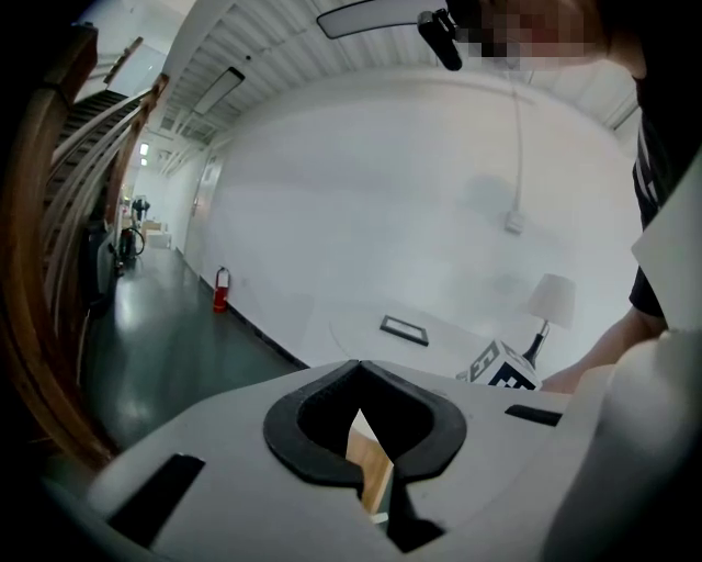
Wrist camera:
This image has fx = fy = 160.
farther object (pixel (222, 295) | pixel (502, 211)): pixel (222, 295)
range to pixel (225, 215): 1509 mm
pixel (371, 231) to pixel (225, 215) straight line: 1711 mm
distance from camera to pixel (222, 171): 1626 mm
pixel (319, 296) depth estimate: 1023 mm
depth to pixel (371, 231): 890 mm
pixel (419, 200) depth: 784 mm
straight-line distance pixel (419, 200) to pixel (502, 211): 429 mm
